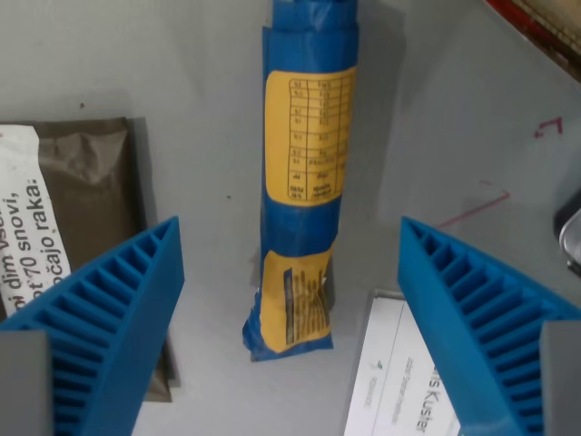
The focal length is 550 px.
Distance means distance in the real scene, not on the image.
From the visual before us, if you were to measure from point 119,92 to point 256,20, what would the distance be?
6.4 cm

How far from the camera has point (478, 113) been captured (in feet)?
0.739

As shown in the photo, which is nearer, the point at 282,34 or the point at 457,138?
the point at 282,34

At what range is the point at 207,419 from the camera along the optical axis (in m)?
0.294

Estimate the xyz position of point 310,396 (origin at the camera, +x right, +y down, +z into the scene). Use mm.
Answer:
(9, 89, 285)

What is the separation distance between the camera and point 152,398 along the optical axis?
0.281 m

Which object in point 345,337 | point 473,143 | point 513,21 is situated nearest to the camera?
point 513,21

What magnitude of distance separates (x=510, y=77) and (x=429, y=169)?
0.154ft

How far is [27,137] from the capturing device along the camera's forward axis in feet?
0.758

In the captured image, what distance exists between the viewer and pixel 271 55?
0.193 meters

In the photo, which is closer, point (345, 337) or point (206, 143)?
point (206, 143)

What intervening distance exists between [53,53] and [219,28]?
6.8 centimetres

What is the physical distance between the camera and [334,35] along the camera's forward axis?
7.14 inches

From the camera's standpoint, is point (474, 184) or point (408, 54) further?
point (474, 184)

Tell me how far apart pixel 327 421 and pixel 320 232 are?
0.126 metres

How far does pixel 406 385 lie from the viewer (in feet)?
0.917

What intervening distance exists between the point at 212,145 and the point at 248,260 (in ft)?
0.185

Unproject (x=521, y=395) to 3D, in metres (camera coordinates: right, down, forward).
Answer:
(0.039, 0.029, 0.094)

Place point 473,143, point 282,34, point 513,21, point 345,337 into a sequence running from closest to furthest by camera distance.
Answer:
1. point 282,34
2. point 513,21
3. point 473,143
4. point 345,337

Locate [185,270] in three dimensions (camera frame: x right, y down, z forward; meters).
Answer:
(-0.051, 0.022, 0.259)

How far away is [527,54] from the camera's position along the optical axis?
0.706 ft

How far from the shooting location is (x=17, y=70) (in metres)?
0.225

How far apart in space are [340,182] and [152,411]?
16.9cm
